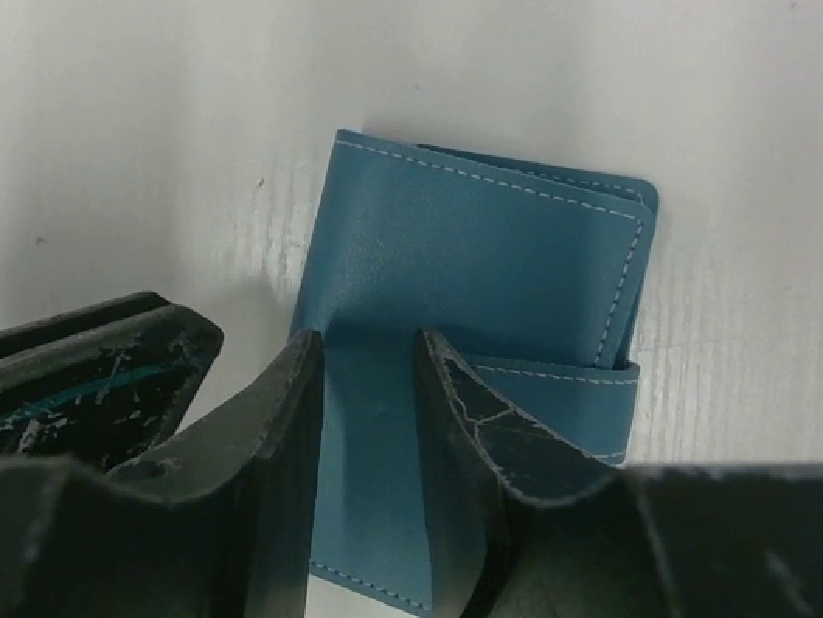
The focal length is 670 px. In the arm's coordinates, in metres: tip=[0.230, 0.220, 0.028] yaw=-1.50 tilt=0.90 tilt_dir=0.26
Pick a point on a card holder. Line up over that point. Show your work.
Card holder: at (480, 247)
Spot straight below the gripper: (374, 338)
Error right in the picture ≈ 0.024 m
Error up in the picture ≈ 0.020 m
Picture right, in the arm's axes = (cos(yaw), sin(yaw)) = (cos(-1.50), sin(-1.50)) = (0.071, -0.997)
Picture up, in the arm's axes = (-sin(yaw), cos(yaw)) = (0.997, 0.071)
Move = error right * picture right + error up * picture up = 0.024 * (0.071, -0.997) + 0.020 * (0.997, 0.071) = (0.022, -0.023) m
New position = tip + move = (0.230, 0.220) + (0.022, -0.023) = (0.252, 0.197) m
Length of the move = sqrt(0.022^2 + (-0.023)^2) = 0.032 m
Lined up before moving (within 0.02 m)? 0.032 >= 0.02, so no
